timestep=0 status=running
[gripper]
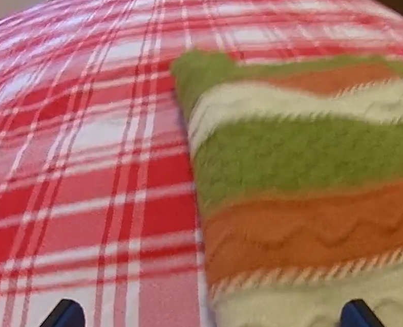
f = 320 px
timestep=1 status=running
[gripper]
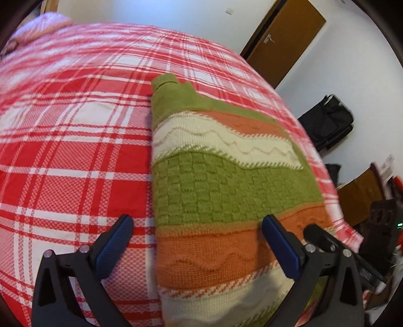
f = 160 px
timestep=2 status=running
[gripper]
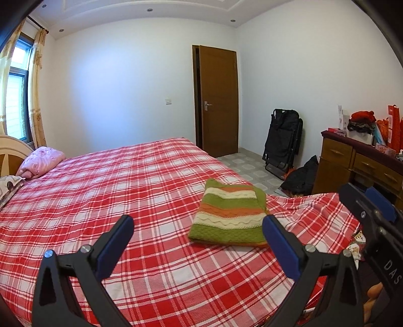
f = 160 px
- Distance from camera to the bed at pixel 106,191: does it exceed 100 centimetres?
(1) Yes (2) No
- 2
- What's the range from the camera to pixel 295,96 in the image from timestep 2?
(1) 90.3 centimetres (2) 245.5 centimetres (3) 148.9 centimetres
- 3
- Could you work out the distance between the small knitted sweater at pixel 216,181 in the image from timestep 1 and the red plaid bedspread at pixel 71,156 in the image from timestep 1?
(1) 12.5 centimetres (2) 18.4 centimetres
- 1
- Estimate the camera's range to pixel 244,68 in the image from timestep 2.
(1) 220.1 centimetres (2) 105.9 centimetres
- 1
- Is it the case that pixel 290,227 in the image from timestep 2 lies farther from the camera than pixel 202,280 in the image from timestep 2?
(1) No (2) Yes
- 2
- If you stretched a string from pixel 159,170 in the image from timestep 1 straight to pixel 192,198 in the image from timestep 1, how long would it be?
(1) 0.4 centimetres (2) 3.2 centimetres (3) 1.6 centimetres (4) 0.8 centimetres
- 2
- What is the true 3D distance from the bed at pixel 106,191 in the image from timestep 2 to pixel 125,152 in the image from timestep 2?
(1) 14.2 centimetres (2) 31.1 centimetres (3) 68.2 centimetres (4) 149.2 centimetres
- 3
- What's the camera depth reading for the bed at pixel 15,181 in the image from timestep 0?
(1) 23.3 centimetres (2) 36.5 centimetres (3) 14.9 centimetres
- 1
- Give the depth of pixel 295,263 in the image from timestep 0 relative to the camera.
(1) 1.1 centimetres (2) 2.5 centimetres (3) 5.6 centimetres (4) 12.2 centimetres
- 4
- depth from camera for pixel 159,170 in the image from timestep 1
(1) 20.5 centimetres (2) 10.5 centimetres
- 2
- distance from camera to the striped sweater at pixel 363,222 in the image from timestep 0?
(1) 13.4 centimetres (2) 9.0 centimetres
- 1
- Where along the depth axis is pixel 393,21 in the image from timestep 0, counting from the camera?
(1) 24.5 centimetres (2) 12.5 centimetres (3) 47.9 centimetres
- 3
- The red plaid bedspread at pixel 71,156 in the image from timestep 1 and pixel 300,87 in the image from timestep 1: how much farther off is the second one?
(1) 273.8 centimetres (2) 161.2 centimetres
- 2
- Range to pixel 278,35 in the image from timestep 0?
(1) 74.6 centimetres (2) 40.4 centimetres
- 2
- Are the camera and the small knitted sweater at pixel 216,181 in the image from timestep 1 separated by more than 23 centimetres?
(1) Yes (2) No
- 2
